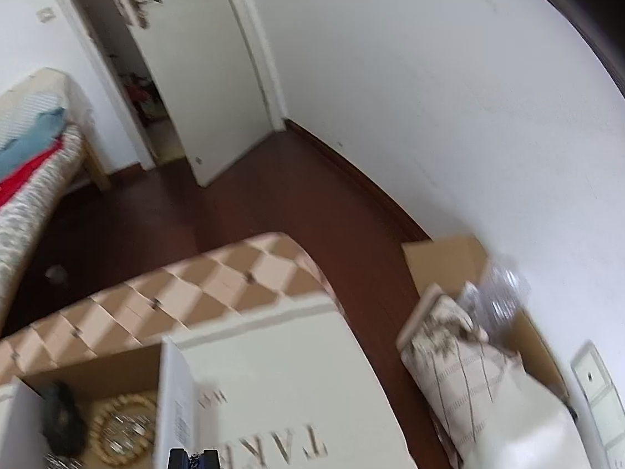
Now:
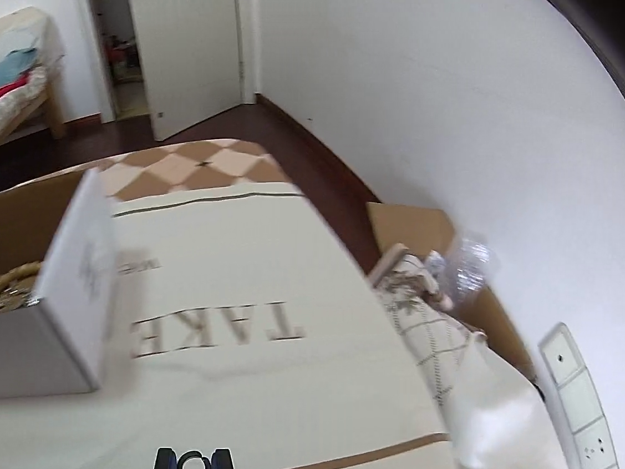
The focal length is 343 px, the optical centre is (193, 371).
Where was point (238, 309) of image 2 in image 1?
[282, 433]
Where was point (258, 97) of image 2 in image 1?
[286, 123]
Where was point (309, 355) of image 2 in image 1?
[331, 466]
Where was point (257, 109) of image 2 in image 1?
[288, 135]
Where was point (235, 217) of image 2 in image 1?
[279, 343]
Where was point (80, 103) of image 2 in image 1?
[118, 153]
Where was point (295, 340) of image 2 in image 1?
[322, 457]
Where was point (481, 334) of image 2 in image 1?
[517, 360]
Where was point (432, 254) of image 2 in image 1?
[467, 286]
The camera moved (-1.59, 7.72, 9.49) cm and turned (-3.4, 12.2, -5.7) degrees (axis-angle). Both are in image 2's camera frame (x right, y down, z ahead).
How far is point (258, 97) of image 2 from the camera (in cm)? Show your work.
Same point in image 1: (286, 123)
Lens distortion: too large to triangulate
Depth by eye ≈ 157.1 cm
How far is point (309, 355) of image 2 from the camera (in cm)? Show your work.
Same point in image 1: (331, 466)
Lens distortion: too large to triangulate
Depth by eye ≈ 17.9 cm
